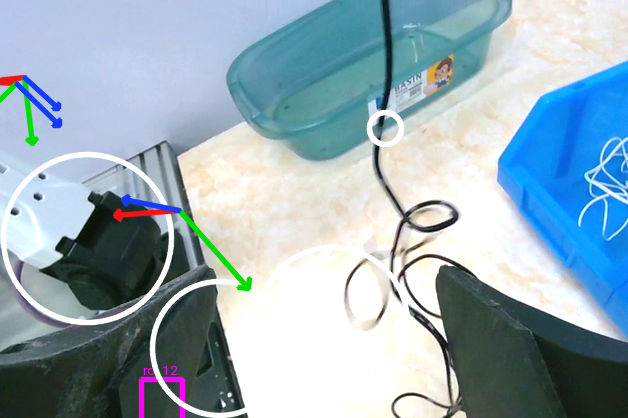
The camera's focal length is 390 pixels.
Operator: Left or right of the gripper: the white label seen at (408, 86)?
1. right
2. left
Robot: 1
